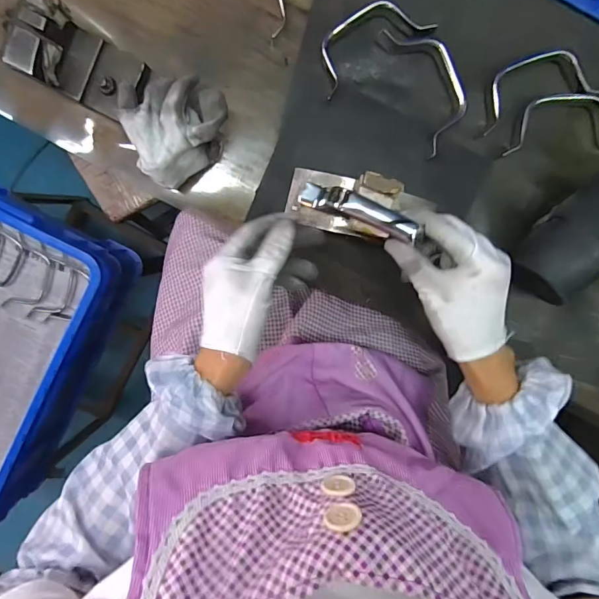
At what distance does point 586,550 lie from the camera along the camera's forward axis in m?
0.34

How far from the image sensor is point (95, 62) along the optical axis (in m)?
0.39

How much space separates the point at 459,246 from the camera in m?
0.32

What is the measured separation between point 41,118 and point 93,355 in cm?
43.5

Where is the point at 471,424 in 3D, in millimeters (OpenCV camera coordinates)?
(146, 106, 369)

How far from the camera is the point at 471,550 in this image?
0.25m

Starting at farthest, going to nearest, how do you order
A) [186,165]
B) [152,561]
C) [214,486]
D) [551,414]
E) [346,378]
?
[346,378] > [186,165] > [551,414] > [214,486] > [152,561]

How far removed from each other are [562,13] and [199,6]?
14.28 inches

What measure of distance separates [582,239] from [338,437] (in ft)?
0.94

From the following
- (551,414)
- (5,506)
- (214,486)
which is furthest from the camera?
(5,506)

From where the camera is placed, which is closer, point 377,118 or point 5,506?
point 377,118

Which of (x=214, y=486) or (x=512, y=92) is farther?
(x=512, y=92)

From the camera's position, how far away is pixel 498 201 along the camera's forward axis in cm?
44.5

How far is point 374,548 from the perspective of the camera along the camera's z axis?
0.21 m

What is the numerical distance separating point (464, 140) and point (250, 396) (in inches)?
13.52

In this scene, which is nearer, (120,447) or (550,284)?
(120,447)

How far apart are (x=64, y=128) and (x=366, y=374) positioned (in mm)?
406

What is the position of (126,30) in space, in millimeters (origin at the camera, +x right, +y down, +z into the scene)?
(-173, -268, 406)

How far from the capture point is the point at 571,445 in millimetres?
370

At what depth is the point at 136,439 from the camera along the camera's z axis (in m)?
0.34

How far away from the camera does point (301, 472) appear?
27.3 cm

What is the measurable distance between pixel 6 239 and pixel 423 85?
2.092 feet

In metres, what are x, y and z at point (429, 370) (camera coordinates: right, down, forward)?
(0.158, 0.087, 0.529)
